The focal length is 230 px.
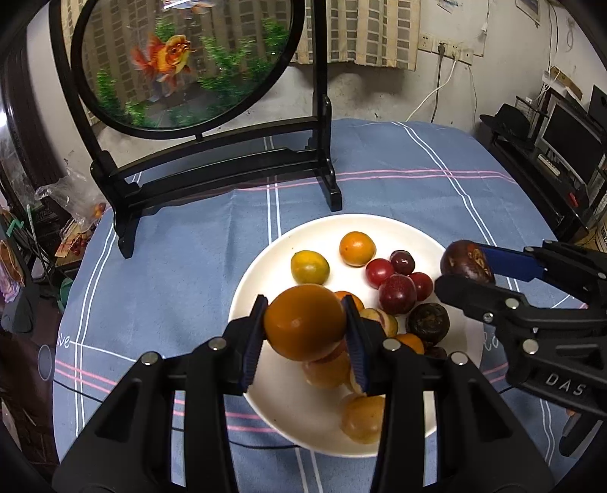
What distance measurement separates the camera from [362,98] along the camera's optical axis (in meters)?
0.844

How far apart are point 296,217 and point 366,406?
249mm

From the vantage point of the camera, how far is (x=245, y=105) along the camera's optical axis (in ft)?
0.827

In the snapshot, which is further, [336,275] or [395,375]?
[336,275]

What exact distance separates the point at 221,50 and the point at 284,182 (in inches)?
9.01

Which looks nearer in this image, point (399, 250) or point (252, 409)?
point (252, 409)

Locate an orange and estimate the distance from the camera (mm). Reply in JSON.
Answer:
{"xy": [304, 322], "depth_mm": 90}

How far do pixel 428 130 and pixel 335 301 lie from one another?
0.524m

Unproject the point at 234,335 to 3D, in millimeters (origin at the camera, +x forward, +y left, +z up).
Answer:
(85, 28, -38)

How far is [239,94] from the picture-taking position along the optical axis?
241 millimetres

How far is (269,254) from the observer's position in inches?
9.73

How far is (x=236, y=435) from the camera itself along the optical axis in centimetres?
15.1

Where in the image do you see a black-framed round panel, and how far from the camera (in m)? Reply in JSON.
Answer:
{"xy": [182, 65], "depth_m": 0.188}

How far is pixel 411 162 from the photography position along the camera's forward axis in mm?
371

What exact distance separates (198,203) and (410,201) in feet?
1.074

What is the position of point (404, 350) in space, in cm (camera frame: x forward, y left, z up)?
(7.2, -3.6, -4.0)

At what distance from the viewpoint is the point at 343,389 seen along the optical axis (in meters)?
0.180

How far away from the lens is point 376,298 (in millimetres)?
235

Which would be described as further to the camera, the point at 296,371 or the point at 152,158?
the point at 152,158
